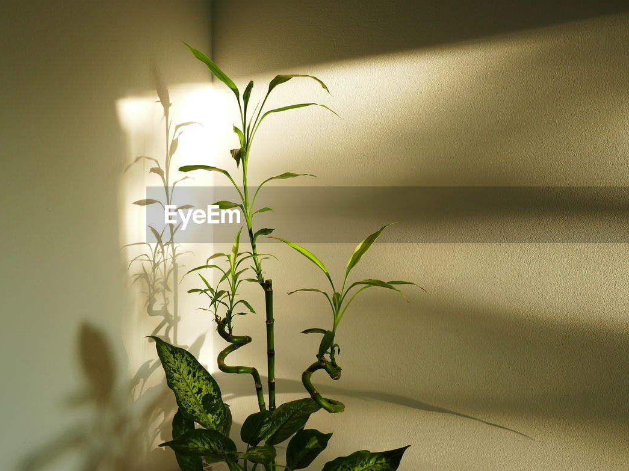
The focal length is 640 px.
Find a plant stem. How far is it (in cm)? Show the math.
Pixel: (269, 341)
Edges: (268, 278), (272, 409)
Size in the image = sqrt((272 - 268)^2 + (409 - 278)^2) = 131 px
Actual size ≈ 19.2 cm
Distance from the camera = focal length * actual size / size in the image = 640 * 19.2 / 131 = 93.8 cm
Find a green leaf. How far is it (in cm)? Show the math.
Pixel: (192, 386)
Edges: (153, 335), (221, 429)
Size in the image = sqrt((221 - 153)^2 + (429 - 335)^2) = 116 px
Actual size ≈ 16.1 cm
Distance from the camera = focal length * actual size / size in the image = 640 * 16.1 / 116 = 88.8 cm
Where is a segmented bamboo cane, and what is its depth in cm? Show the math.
Pixel: (238, 369)
Edges: (217, 320), (265, 408)
Size in the image = sqrt((265 - 217)^2 + (408 - 320)^2) = 100 px
Actual size ≈ 15.2 cm
Distance from the camera = focal length * actual size / size in the image = 640 * 15.2 / 100 = 97.3 cm
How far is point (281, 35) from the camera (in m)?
1.133
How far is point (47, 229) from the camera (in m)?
0.917
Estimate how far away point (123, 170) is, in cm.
102.9
